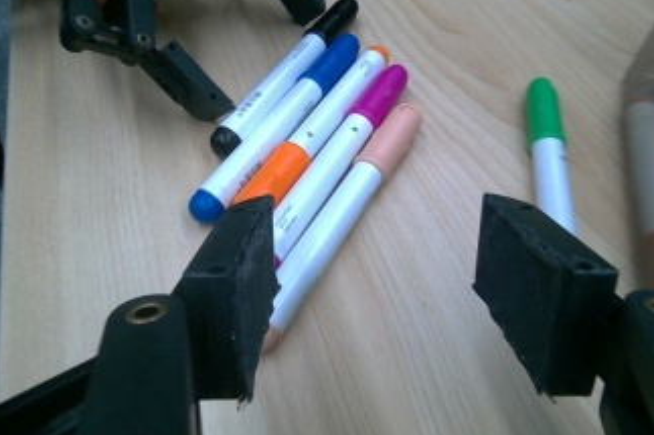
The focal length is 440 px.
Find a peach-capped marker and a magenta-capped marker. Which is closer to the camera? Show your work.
Peach-capped marker: pixel (300, 272), depth ≈ 16.4 cm
Magenta-capped marker: pixel (377, 100), depth ≈ 21.4 cm
Comparison: 16.4 < 21.4
Closer to the camera: peach-capped marker
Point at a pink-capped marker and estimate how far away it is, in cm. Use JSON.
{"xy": [300, 205], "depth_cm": 17.9}
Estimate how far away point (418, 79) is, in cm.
24.8
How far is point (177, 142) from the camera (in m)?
0.213
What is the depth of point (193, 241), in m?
0.183
